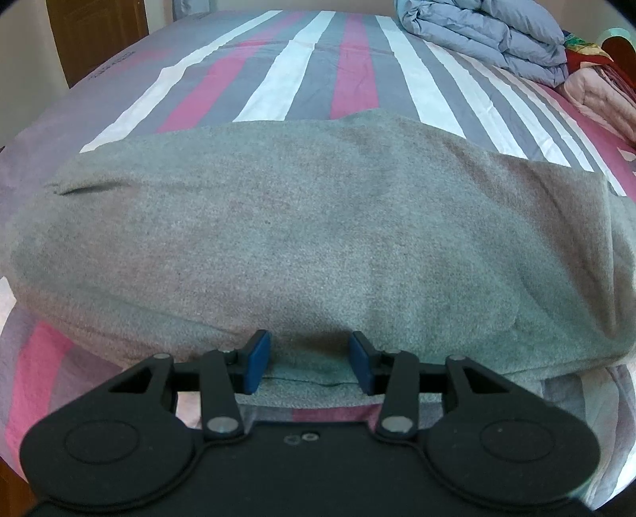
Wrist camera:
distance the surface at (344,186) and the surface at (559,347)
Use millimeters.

Approx. 190mm.

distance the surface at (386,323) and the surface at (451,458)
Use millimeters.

Approx. 109mm.

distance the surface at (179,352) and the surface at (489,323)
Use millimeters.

Approx. 175mm.

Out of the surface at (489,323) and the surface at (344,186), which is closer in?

The surface at (489,323).

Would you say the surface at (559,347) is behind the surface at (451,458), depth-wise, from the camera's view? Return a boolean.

True

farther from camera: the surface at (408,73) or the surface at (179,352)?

The surface at (408,73).

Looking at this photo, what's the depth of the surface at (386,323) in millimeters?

Approx. 154mm.

